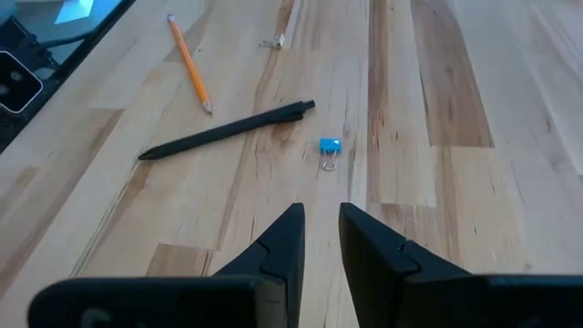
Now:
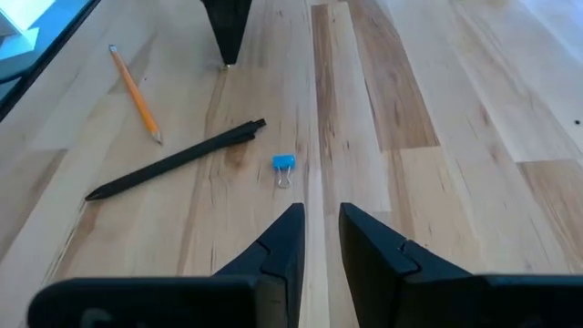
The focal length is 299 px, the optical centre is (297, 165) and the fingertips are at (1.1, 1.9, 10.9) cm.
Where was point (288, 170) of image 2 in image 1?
[334, 154]
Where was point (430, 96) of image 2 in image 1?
[489, 96]
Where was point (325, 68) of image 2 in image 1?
[379, 57]
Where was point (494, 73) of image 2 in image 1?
[565, 79]
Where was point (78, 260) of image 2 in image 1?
[129, 214]
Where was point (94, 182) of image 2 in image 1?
[147, 143]
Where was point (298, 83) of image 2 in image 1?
[350, 68]
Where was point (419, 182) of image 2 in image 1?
[468, 182]
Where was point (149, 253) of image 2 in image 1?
[194, 215]
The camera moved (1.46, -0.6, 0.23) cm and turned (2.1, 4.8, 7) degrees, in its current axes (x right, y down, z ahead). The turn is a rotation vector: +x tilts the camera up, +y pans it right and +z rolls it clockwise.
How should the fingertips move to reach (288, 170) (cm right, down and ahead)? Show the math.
In image 1: (334, 154)
Lens distortion: small
With the camera's turn undone = (334, 154) rotated by (-2.1, -4.8, -7) degrees = (308, 162)
Disparity in x = 308 - 288 = 20 px
Pixels from centre = 308 - 297 = 11 px
Depth = (focal length · move right - pixels from centre · move ahead) / disparity = (299 · 1.46 - 11 · 0.23) / 20 = (436.54 - 2.53) / 20 = 434.01 / 20 = 21.7 cm
Right of the camera = (x - centre x) · depth / focal length = (288 - 297) · 21.7 / 299 = -0.7 cm
Down from the camera = (y - centre y) · depth / focal length = (170 - 165) · 21.7 / 299 = 0.4 cm
Offset = (right, down, depth) - fingertips = (-0.7, 0.4, 21.7) - (1.1, 1.9, 10.9) = (-1.8, -1.5, 10.8) cm
Between the fingers? no
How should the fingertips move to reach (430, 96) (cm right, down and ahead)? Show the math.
In image 1: (489, 96)
Lens distortion: small, but the parallax is too slight for a reliable depth
Depth ≈ 24.6 cm
Right of the camera ≈ 11.1 cm
Down from the camera ≈ -5.7 cm
Offset = (right, down, depth) - fingertips = (11.1, -5.7, 24.6) - (1.1, 1.9, 10.9) = (10.0, -7.6, 13.7) cm
Between the fingers? no
